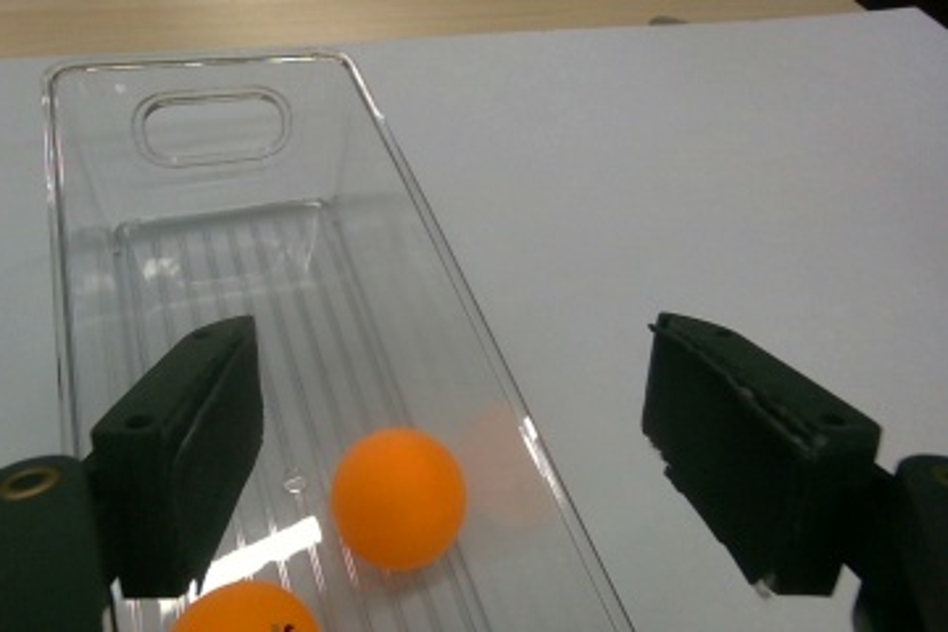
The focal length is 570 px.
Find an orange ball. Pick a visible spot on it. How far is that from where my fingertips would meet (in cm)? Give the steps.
Where the fingertips would meet: pixel (446, 354), depth ≈ 11.4 cm
Orange ball: pixel (398, 493), depth ≈ 15.5 cm
Ahead = object depth - fingertip depth = 15.5 - 11.4 = 4.1 cm
Right of the fingertips ≈ -0.9 cm
Down from the fingertips ≈ 4.1 cm
Distance = sqrt(ahead^2 + right^2 + down^2) = sqrt(4.1^2 + (-0.9)^2 + 4.1^2) = 5.9 cm
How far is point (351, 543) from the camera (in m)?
0.16
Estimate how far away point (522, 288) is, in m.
0.26
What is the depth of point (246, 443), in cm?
9.4
